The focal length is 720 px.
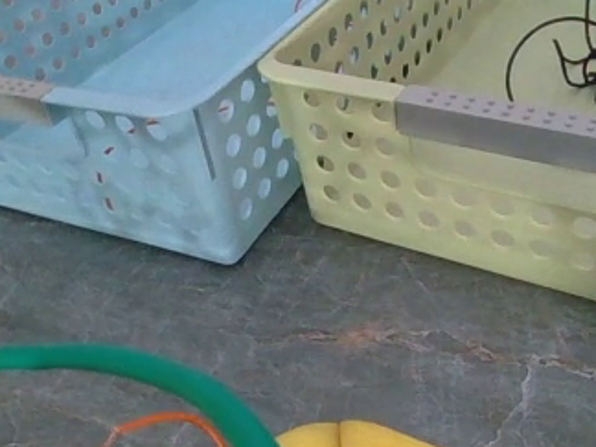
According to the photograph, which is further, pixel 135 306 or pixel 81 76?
pixel 81 76

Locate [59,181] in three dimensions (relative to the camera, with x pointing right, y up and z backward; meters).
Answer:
(-0.103, 0.019, -0.317)

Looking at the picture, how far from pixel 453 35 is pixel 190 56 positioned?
0.171 metres

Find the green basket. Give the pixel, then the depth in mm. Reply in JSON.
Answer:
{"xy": [515, 219], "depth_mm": 250}

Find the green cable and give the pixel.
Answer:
[74, 359]

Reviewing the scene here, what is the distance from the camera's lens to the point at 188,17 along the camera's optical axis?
51.7 cm

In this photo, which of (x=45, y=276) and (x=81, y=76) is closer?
(x=45, y=276)

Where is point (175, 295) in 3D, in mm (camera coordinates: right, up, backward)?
(-49, -29, -297)

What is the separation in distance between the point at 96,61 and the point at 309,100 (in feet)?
0.819

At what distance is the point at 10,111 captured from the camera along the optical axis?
277 millimetres

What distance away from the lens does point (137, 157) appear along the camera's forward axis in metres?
0.274

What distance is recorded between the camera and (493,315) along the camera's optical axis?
0.859 ft

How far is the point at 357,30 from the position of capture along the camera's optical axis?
0.319 metres

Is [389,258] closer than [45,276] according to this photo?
Yes

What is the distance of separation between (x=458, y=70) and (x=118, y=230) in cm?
20.5

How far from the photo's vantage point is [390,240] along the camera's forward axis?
0.967 feet

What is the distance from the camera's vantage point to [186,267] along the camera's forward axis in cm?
31.0

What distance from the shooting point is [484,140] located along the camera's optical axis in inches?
8.62

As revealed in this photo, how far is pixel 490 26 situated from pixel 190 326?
27.1 centimetres

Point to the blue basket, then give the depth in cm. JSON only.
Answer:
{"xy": [74, 146], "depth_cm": 28.6}
